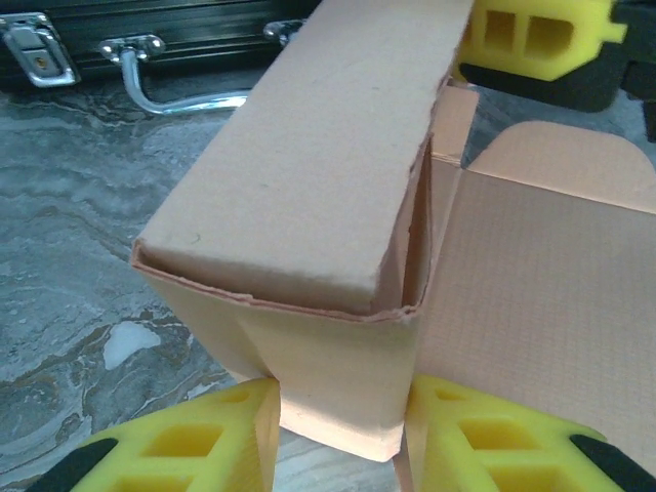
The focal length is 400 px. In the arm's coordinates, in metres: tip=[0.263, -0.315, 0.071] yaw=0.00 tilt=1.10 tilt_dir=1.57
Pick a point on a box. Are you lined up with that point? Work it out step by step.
Box: at (309, 173)
Where the gripper would land if lowered straight down: (338, 397)
Error right in the image ≈ -0.005 m
Error up in the image ≈ 0.023 m
Image right, in the arm's axes = (cos(yaw), sin(yaw)) = (cos(0.00), sin(0.00)) = (1.000, 0.000)
Image up, in the arm's axes = (-sin(yaw), cos(yaw)) = (0.000, 1.000)
Move = error right * image right + error up * image up = -0.005 * (1.000, 0.000) + 0.023 * (0.000, 1.000) = (-0.005, 0.023) m
New position = tip + move = (0.263, -0.315) + (-0.005, 0.023) = (0.258, -0.292) m
Distance to move = sqrt((-0.005)^2 + 0.023^2) = 0.024 m
Lined up (within 0.02 m)? 0.024 >= 0.02, so no
